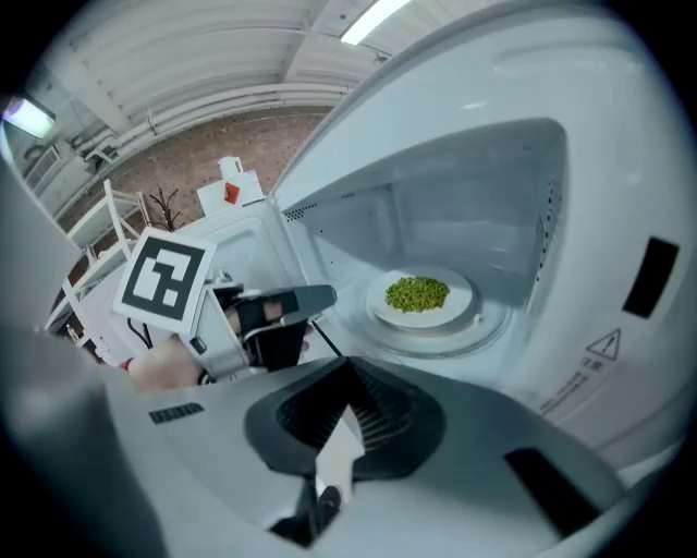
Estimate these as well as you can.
1. The point at (227, 170) — depth?
[A] 509.4 centimetres
[B] 110.5 centimetres
[C] 51.5 centimetres
[D] 237.3 centimetres
[B] 110.5 centimetres
2. Is the point at (235, 322) nearer to the point the photo was taken from than the point at (403, 204)?
[A] Yes
[B] No
[A] Yes
3. Say the depth of the point at (222, 344).
[A] 4.4 centimetres
[B] 8.9 centimetres
[B] 8.9 centimetres
4. Estimate how far from the lens the point at (203, 273) is.
[A] 9.4 centimetres
[B] 66.4 centimetres
[C] 18.0 centimetres
[D] 34.6 centimetres
[A] 9.4 centimetres
5. how about the point at (234, 195), is it farther than 200 centimetres from the camera
[A] Yes
[B] No
[B] No
6. Can you tell how far the point at (315, 234) is from the camera?
[A] 111.6 centimetres
[B] 227.5 centimetres
[C] 54.7 centimetres
[D] 26.8 centimetres
[D] 26.8 centimetres
